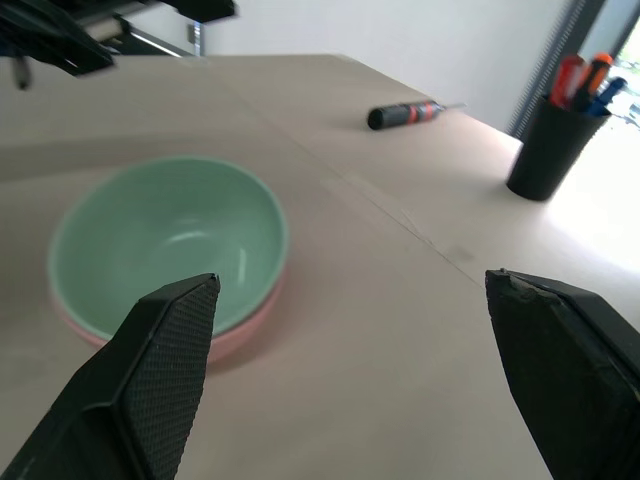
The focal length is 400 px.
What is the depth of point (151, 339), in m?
0.066
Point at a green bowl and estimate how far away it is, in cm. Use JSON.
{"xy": [167, 229], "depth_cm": 28.2}
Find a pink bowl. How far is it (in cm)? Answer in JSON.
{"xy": [225, 344], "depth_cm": 22.3}
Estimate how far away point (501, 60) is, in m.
0.821
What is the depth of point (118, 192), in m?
0.247
